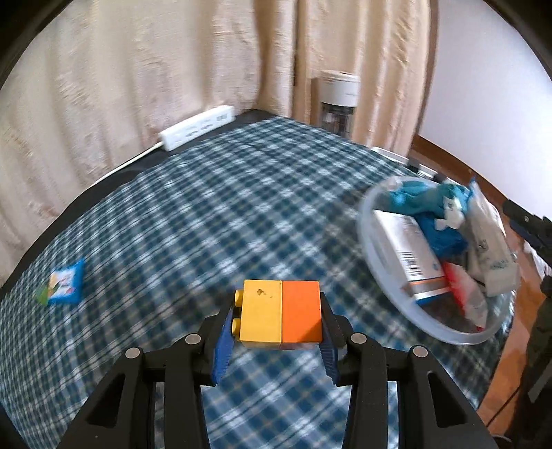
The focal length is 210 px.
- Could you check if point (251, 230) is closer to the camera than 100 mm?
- Nope
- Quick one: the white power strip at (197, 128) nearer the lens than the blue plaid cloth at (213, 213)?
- Nope
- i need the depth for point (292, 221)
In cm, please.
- Looks like 24.1 cm.
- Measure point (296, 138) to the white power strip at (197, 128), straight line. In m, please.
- I get 0.227 m.
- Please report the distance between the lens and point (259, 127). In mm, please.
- The camera is 420 mm from point (259, 127).
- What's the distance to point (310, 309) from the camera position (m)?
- Looks like 0.099 m.
